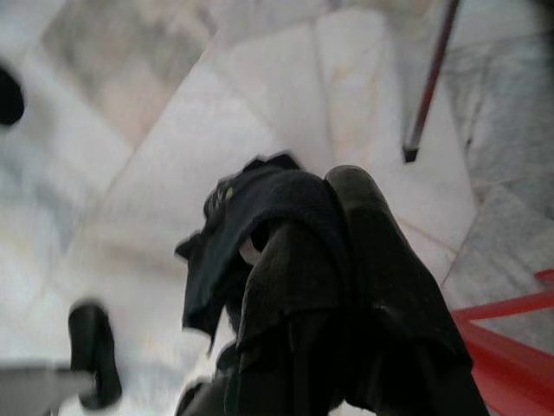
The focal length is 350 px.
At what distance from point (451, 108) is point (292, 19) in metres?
0.364

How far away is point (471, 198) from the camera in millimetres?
667

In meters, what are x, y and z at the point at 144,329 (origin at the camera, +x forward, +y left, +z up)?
(0.633, 0.242, -0.225)

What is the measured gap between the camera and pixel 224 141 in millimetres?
674

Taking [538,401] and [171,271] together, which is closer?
[538,401]

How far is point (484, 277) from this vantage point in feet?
2.122

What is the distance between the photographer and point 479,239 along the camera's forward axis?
2.153 ft

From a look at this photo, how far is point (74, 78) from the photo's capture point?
69.3cm

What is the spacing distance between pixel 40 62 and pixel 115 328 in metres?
0.543

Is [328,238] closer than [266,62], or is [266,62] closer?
[328,238]

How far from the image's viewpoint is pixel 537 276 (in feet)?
2.108

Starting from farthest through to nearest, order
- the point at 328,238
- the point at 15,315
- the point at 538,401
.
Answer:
the point at 15,315
the point at 538,401
the point at 328,238

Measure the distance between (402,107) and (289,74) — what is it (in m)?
0.230

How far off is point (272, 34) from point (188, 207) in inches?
15.13

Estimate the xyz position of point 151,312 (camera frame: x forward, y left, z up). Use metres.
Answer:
(0.636, 0.230, -0.194)

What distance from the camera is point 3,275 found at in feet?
2.112

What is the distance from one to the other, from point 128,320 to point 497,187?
2.404 ft

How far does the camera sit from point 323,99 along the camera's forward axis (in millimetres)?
686

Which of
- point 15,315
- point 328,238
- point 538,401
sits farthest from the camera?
point 15,315

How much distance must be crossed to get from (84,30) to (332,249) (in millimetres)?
841

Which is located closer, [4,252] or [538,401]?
[538,401]

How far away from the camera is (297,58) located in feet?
2.285

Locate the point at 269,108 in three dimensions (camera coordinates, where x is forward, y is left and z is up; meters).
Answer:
(0.683, 0.016, 0.187)
